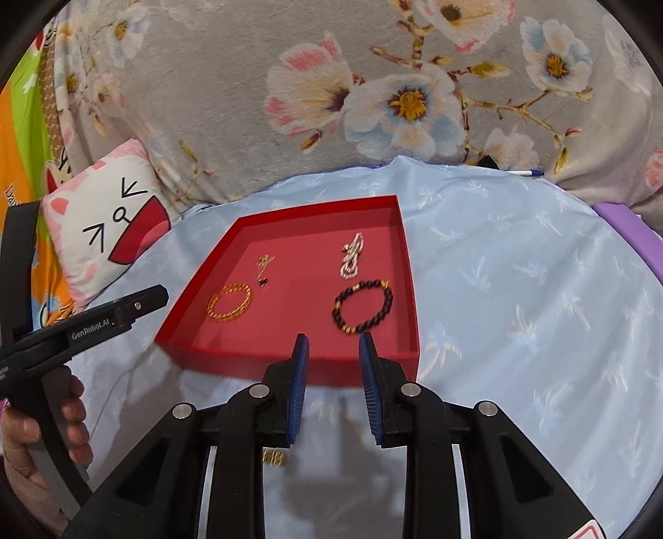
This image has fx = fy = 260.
depth check: pixel [192, 248] vs pixel [132, 360], which is farther pixel [192, 248]
Depth reading at pixel [521, 255]? 257 mm
is pixel [263, 271] behind pixel [298, 320] depth-wise yes
How much distance separates the camera from pixel [172, 241]? 461 mm
Checking: how far is pixel [495, 97] from my camera right now? 292 mm
Distance between pixel [521, 255] and pixel [495, 97] please 290 mm
